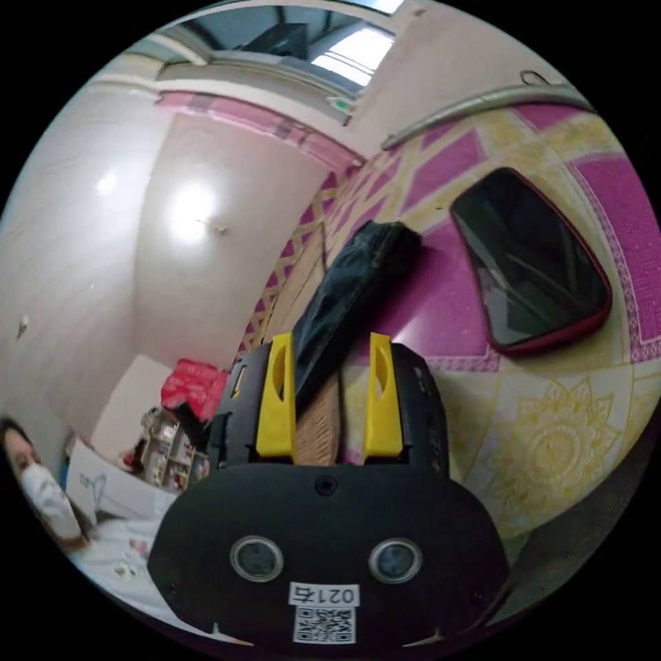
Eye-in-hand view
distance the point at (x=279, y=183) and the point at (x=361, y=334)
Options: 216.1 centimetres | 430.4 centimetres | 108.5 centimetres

216.1 centimetres

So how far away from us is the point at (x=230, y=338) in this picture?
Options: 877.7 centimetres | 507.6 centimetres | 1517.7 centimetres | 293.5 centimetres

293.5 centimetres

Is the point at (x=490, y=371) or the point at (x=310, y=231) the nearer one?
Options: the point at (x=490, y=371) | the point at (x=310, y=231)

the point at (x=490, y=371)

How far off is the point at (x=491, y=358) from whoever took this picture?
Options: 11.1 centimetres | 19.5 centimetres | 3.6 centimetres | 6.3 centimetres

11.1 centimetres

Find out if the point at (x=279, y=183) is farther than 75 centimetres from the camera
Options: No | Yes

Yes

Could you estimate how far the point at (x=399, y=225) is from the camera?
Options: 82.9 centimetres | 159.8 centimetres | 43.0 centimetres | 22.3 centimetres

22.3 centimetres

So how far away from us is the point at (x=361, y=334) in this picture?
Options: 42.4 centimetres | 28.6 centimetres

28.6 centimetres

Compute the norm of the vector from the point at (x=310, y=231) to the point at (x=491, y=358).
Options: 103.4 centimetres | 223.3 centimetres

223.3 centimetres

